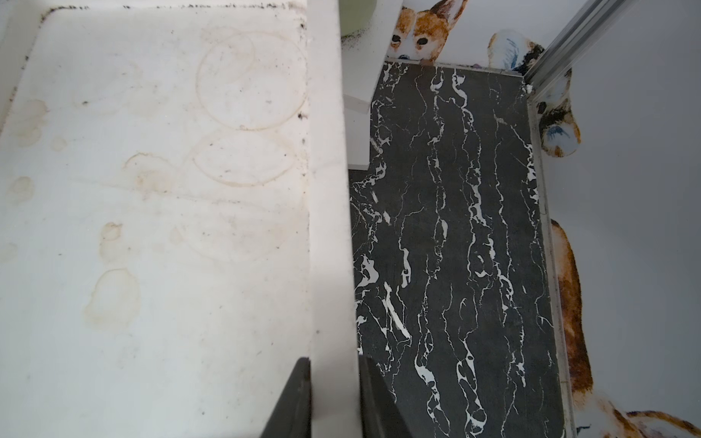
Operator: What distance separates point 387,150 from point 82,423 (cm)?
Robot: 41.8 centimeters
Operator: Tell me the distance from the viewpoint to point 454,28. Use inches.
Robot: 18.6 inches
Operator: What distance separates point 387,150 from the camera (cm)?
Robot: 43.3 centimeters
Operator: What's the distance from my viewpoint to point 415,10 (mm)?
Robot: 456 millimeters
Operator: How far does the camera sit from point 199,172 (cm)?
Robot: 12.3 centimeters
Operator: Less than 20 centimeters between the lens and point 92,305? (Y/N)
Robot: Y
